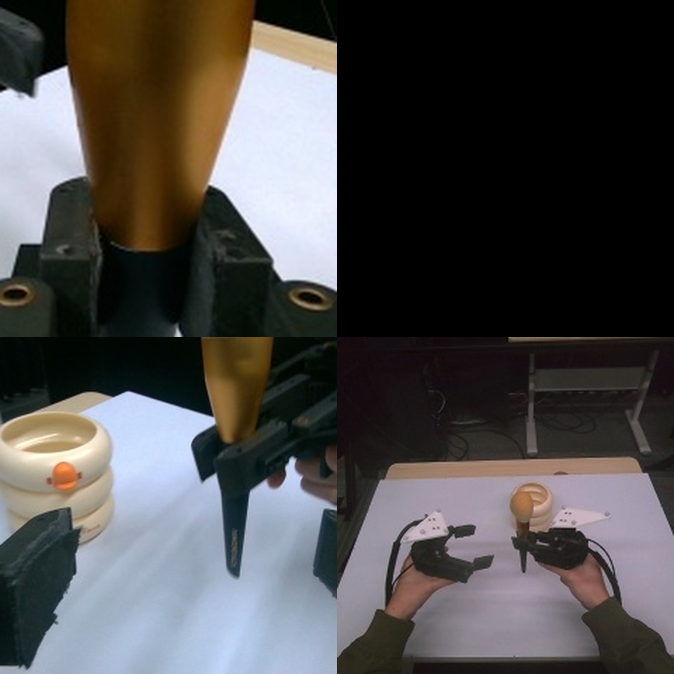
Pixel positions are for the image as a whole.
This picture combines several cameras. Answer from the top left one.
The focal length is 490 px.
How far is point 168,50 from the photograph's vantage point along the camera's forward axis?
61mm

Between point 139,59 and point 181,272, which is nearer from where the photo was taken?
point 139,59

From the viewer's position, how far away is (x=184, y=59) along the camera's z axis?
0.204 feet

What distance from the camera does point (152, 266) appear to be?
0.272 ft

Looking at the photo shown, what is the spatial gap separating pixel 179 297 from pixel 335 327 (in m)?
0.031

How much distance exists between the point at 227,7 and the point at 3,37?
0.120m

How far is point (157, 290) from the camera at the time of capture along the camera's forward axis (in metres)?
0.085

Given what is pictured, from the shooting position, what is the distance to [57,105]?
46.3cm

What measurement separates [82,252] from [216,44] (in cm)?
3.3

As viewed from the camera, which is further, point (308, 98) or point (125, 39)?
point (308, 98)

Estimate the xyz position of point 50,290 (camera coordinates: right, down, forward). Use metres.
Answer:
(-0.016, 0.017, 0.065)

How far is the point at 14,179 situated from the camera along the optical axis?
37.2cm

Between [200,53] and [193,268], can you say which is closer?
[200,53]

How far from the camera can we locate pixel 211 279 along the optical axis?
75 mm

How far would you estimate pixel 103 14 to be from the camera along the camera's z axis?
6.0cm

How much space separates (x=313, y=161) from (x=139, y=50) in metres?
0.316

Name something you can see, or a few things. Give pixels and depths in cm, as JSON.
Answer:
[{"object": "makeup brush", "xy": [157, 80], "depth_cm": 6.3}, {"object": "white table", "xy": [306, 148], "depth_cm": 37.4}]

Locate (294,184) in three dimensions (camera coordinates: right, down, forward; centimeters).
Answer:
(8.1, 1.1, 34.2)
